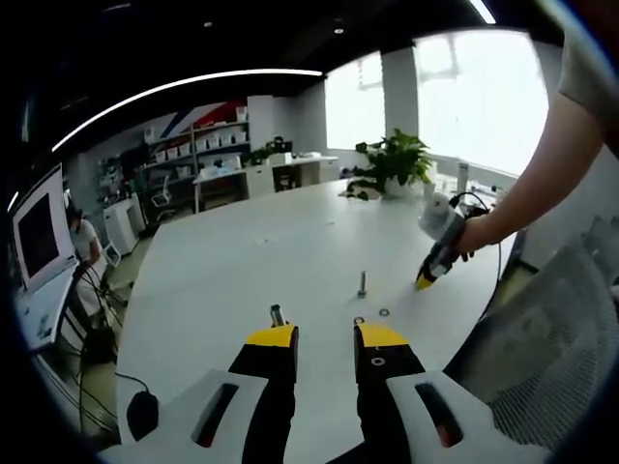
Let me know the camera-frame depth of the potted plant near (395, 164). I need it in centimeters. Close to 92.3 centimeters.
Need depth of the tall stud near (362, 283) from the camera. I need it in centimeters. The tall stud near (362, 283) sits about 38.8 centimeters away.
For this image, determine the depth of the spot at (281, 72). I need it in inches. I'd estimate 136.3 inches.
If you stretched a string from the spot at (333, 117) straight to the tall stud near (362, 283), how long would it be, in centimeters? Close to 453.2 centimeters.
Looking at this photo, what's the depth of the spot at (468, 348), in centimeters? 24.6 centimeters or so.
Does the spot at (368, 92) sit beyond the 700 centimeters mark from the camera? No
